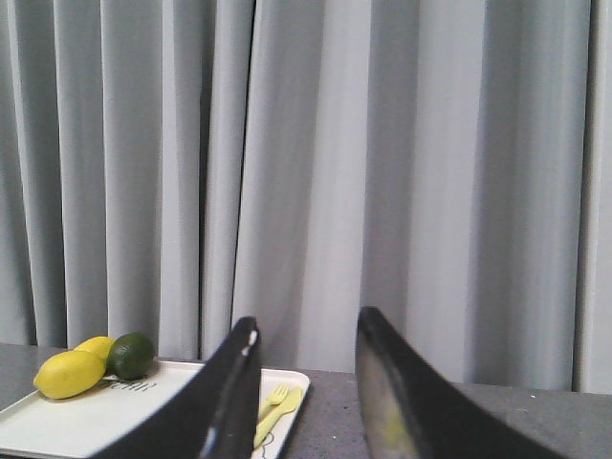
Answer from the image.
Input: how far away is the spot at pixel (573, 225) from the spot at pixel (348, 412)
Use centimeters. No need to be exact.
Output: 43 cm
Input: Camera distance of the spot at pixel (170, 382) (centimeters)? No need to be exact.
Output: 72 cm
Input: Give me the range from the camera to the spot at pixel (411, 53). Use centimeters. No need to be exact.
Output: 75 cm
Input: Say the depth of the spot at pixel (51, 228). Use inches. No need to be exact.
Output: 35 in
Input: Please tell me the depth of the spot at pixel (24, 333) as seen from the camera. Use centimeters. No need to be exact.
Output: 91 cm
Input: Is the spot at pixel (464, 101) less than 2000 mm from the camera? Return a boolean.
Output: true
